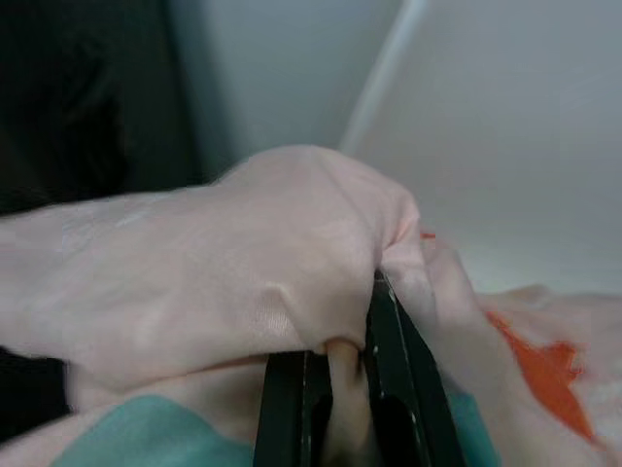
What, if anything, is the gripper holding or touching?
The gripper is holding a fold of pale pink fabric.
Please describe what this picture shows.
A black gripper is closed on a pale pink fabric with teal and orange patches, in front of a plain pale surface and a dark area at the upper left.
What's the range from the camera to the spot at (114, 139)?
395 mm
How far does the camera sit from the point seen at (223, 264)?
84 mm
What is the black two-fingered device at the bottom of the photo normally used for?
Gripping and picking up objects
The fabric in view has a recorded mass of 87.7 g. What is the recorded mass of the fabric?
The recorded mass of the fabric is 87.7 g.
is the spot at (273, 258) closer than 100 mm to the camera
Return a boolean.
True
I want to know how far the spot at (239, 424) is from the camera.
79 mm
